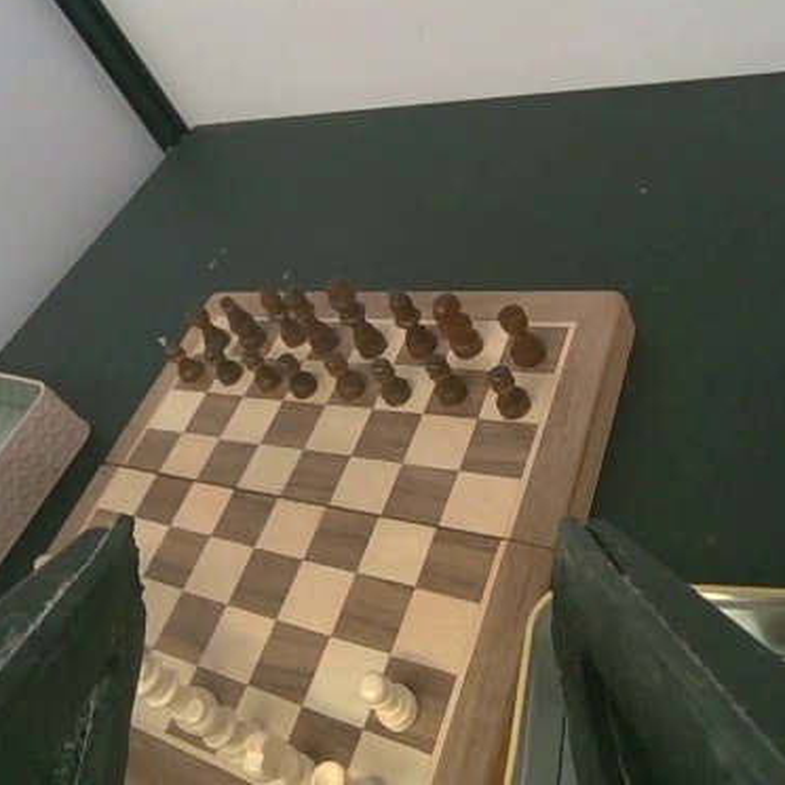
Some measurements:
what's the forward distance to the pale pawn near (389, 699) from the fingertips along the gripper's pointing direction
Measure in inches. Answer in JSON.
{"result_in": 5.3}
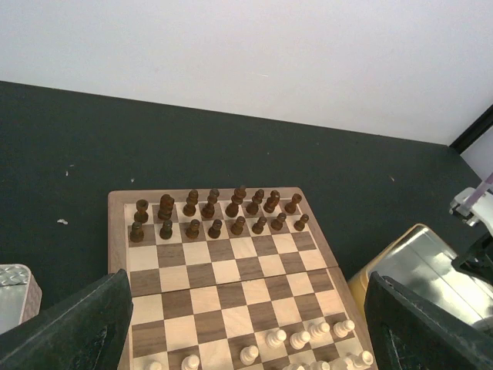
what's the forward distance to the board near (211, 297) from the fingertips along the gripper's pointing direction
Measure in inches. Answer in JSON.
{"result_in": 6.9}
